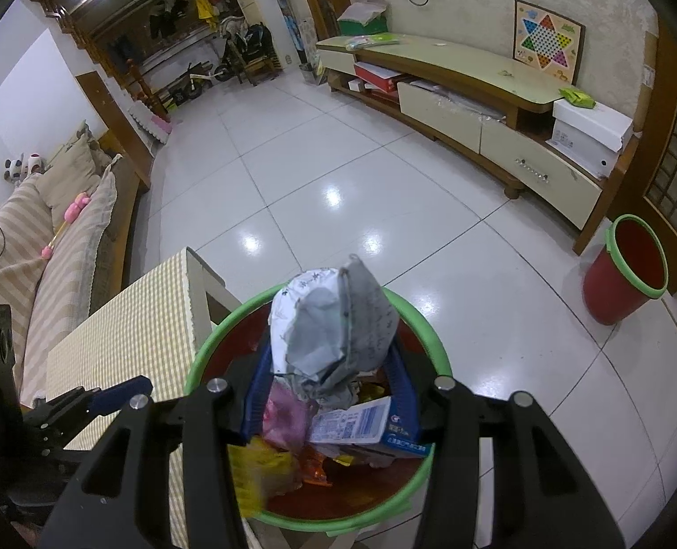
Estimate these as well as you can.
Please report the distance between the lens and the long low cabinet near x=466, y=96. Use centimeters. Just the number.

74

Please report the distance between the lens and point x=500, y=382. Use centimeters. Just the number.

55

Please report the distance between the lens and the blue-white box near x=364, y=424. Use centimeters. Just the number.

17

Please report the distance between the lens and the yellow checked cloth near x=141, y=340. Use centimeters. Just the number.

31

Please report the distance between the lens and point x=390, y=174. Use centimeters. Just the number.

101

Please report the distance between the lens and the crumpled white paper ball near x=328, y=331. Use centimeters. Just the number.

9

